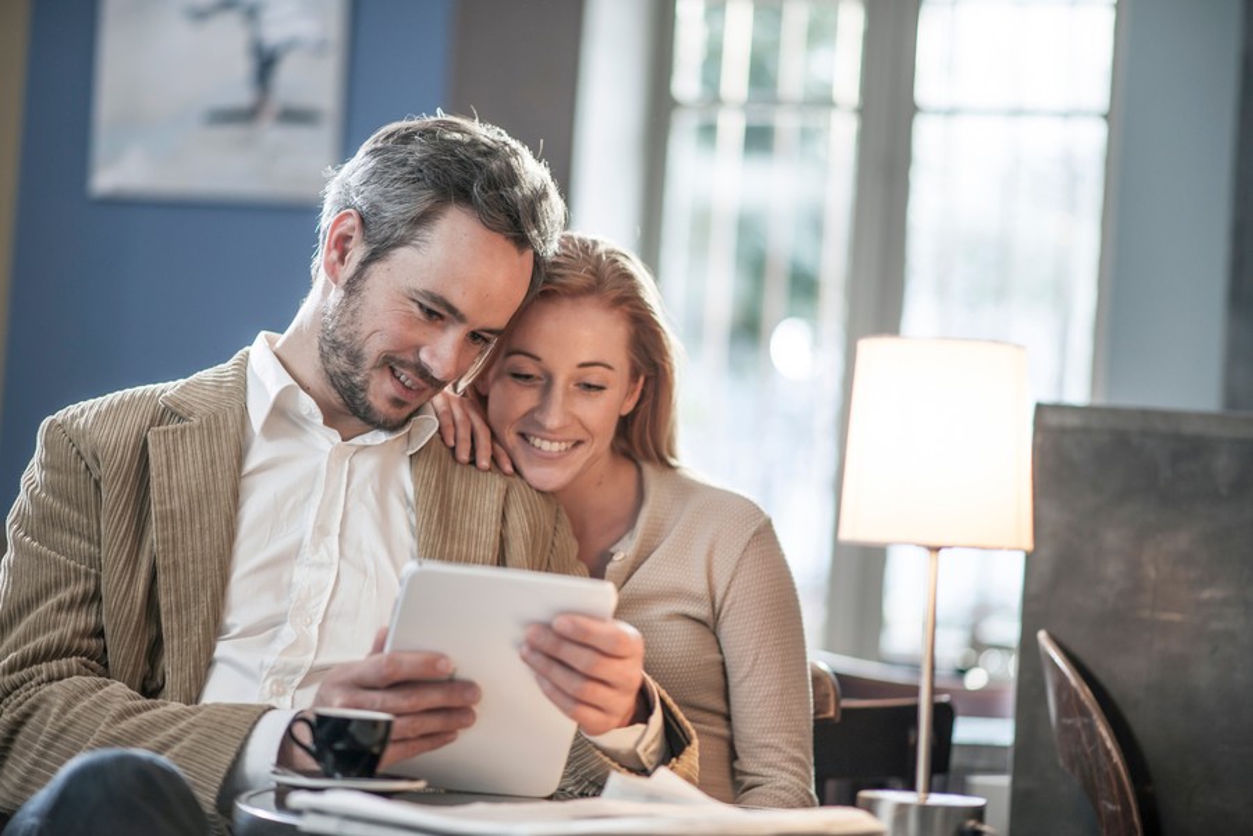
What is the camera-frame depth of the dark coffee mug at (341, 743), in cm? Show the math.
Opposite edges: (288, 734), (391, 734)
True size parallel to the image plane: about 9.4 cm
Size in pixels = 391 - 288 = 103 px
Focal length: about 3100 px
Distance = focal length * true size / size in pixels = 3100 * 9.4 / 103 = 282.9 cm
